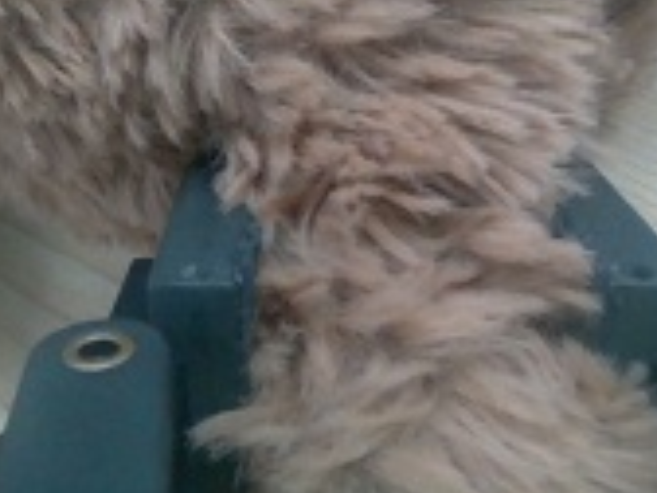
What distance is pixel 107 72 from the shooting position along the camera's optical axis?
0.080m

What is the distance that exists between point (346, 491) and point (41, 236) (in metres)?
0.100

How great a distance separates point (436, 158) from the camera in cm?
7.8

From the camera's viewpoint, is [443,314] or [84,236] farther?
[84,236]

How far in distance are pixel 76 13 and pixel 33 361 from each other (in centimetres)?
3.3

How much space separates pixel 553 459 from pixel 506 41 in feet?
0.124

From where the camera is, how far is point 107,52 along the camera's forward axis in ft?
0.259

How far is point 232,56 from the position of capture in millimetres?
79

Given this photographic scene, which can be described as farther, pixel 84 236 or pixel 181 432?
pixel 84 236

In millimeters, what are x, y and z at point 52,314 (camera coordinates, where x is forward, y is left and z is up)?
(138, 45, -11)

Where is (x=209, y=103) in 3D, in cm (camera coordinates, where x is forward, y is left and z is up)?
(8.1, 1.2, 1.4)

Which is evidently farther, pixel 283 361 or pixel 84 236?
pixel 84 236

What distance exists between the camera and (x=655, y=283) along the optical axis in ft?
0.243

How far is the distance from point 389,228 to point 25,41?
0.128 feet

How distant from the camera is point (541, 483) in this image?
6.8cm

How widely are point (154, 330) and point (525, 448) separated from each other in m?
0.032

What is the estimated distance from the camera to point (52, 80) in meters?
0.081

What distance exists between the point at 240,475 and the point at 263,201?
2.4cm

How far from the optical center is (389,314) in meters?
0.074

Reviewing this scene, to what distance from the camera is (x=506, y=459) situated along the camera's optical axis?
69 millimetres

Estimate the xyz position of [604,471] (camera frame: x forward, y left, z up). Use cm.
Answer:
(6.9, -2.1, -1.7)
